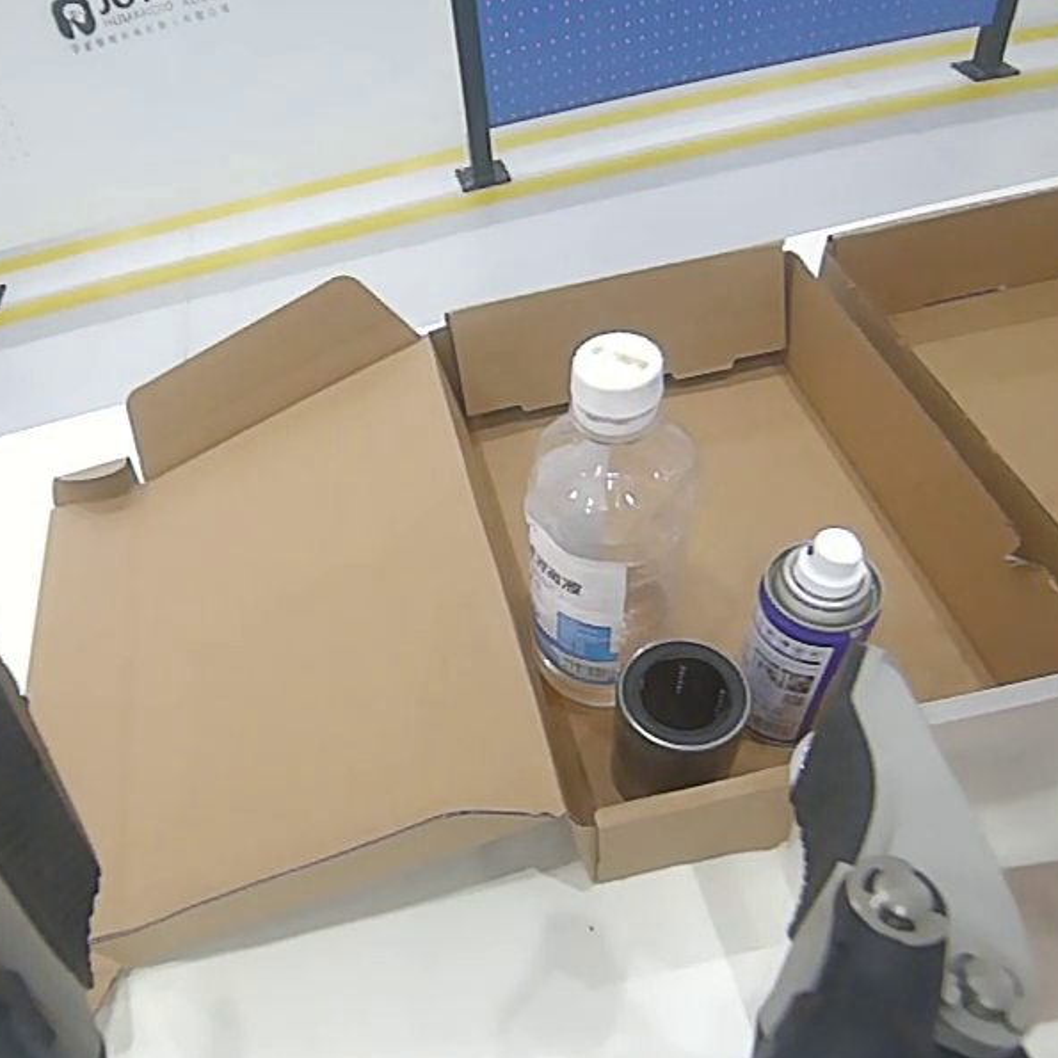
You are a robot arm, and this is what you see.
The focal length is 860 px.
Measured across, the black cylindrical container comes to 4.7 cm.
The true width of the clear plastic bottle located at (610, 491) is 6.1 cm.
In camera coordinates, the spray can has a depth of 30.9 cm.
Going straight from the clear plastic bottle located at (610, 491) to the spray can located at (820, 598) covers 8.8 cm.
